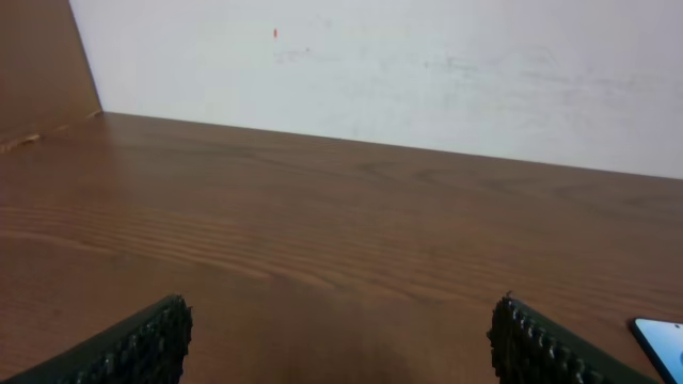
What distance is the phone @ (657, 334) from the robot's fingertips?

about 344 mm

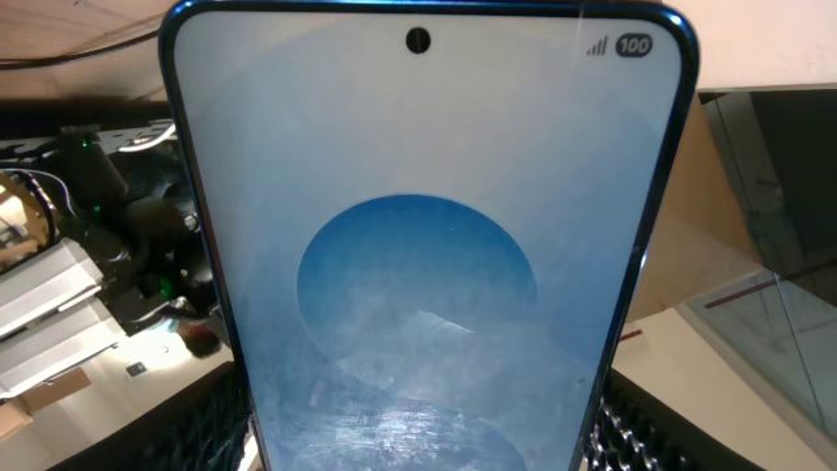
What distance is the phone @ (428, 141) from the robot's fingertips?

about 55 mm

